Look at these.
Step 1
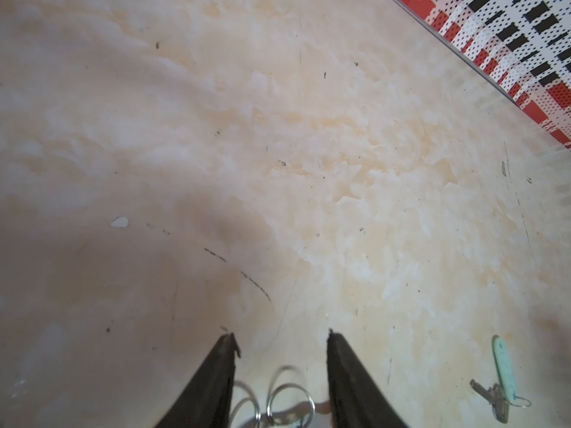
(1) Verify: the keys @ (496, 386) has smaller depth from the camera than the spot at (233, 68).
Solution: No
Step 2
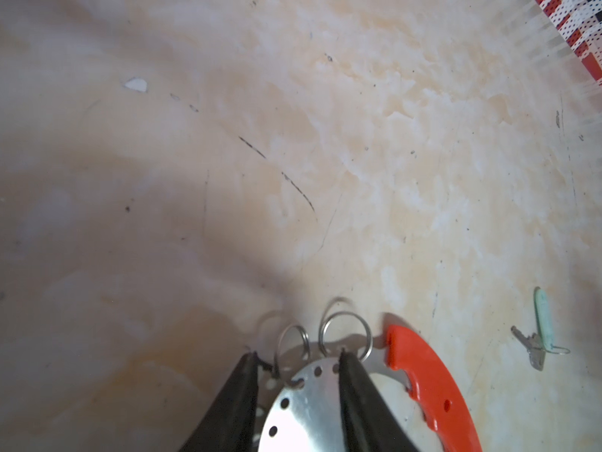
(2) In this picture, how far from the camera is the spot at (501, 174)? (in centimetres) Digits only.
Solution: 23
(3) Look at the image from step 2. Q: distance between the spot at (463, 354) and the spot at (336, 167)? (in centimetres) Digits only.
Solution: 14
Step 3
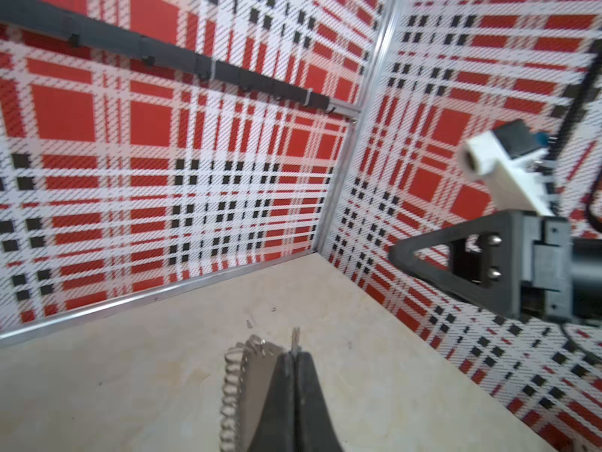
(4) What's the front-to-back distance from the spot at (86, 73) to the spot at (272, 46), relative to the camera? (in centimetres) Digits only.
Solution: 16
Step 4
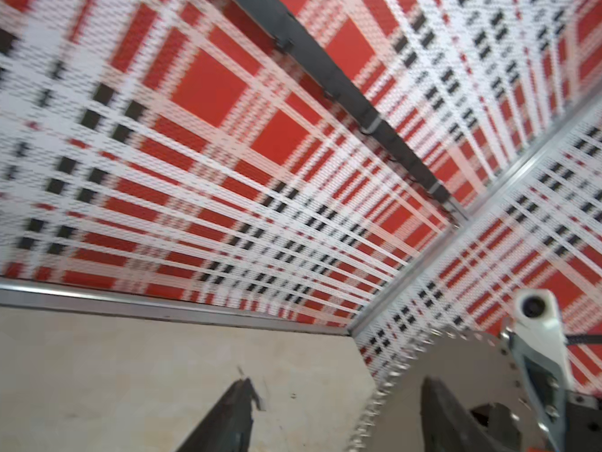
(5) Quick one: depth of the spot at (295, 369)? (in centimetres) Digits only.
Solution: 64
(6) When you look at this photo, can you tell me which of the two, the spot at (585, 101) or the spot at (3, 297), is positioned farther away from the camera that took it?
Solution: spot at (585, 101)
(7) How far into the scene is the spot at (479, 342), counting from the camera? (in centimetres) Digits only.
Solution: 20
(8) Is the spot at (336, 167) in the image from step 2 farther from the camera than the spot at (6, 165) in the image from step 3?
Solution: No
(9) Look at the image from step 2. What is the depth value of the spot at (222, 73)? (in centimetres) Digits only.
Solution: 11
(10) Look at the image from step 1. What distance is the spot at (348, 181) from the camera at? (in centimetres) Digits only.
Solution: 19
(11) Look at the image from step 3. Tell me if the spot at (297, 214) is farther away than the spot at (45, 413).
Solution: Yes
